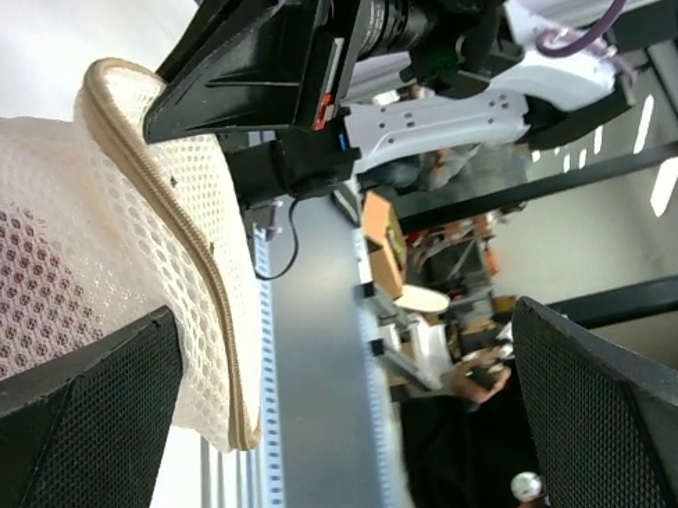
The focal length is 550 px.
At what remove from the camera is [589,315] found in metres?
3.85

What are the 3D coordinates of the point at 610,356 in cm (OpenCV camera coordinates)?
(5.1, 1.9, 10.0)

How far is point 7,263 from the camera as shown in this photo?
179mm

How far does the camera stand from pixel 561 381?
11.3 centimetres

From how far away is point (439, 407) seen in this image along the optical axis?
4.057 feet

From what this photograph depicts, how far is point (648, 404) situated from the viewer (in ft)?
0.26

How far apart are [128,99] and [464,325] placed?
1.17m

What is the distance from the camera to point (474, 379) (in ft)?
3.87

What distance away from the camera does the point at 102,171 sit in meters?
0.18

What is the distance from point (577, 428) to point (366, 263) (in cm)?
104.3

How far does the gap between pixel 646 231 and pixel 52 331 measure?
4305 millimetres

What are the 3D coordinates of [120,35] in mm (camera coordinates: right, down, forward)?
(-201, -202, 499)

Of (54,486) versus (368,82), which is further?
(368,82)

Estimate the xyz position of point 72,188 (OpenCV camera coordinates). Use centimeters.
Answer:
(-9.2, -2.3, 18.9)

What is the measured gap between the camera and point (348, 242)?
1.07 m

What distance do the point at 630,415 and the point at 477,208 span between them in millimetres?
4269

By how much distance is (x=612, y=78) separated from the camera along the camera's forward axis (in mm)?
508

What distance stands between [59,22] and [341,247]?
0.65 meters

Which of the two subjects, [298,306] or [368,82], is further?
[368,82]

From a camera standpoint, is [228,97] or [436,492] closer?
[228,97]

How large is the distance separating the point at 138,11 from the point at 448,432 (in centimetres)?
101.4

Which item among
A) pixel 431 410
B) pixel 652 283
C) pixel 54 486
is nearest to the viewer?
pixel 54 486

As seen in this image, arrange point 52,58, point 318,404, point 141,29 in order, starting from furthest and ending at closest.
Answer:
point 318,404
point 141,29
point 52,58
